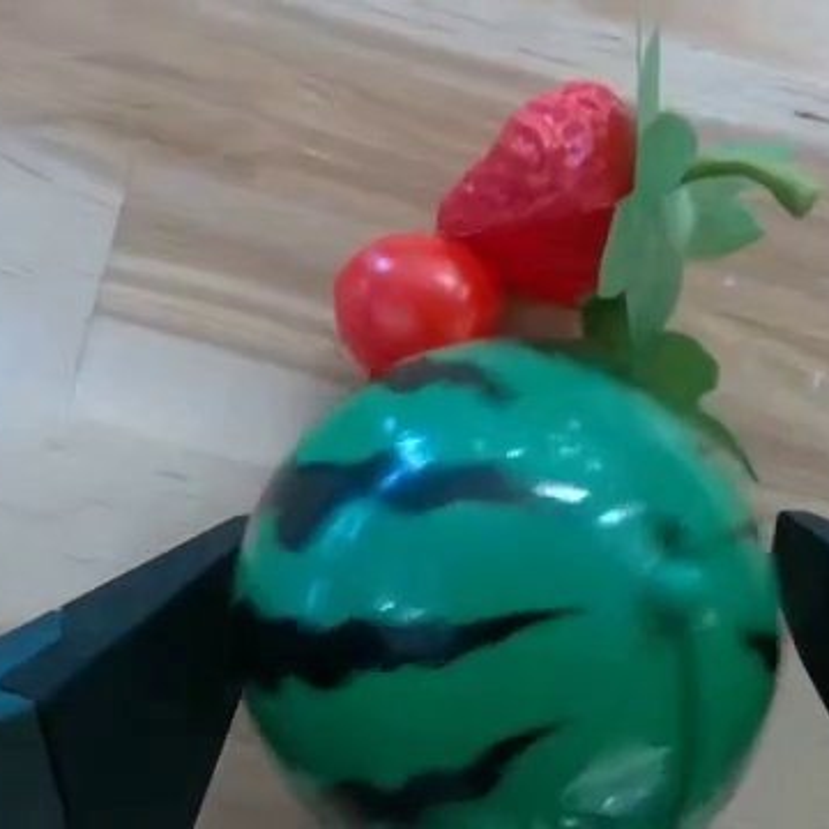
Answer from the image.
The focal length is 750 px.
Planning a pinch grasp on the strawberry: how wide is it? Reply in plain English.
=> In reality, the strawberry is 0.028 m wide.
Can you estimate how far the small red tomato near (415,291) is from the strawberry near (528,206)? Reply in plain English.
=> A straight line from the strawberry near (528,206) to the small red tomato near (415,291) would be 0.020 m long.
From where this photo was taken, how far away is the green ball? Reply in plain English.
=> The distance from the camera to the green ball is 0.071 m.
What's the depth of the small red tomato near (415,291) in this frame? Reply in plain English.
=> The camera is separated from the small red tomato near (415,291) by 0.107 m.
